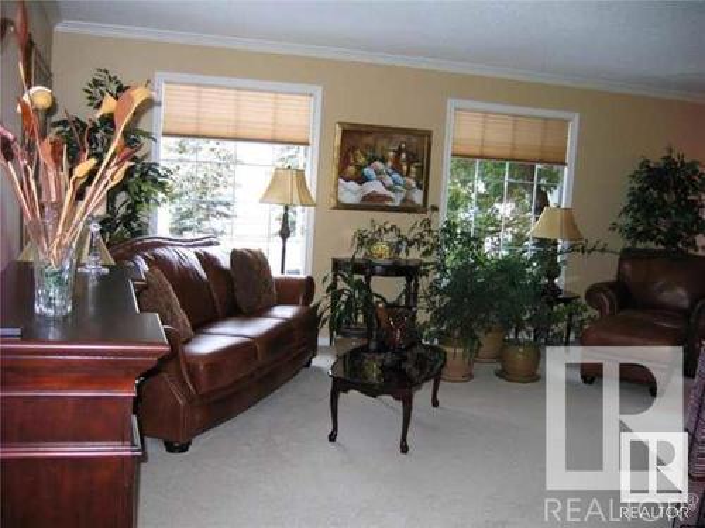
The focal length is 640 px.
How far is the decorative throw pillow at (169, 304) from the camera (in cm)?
321.9
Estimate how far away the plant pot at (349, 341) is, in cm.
493.0
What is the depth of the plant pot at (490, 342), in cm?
500.8
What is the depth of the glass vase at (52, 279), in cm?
172.1
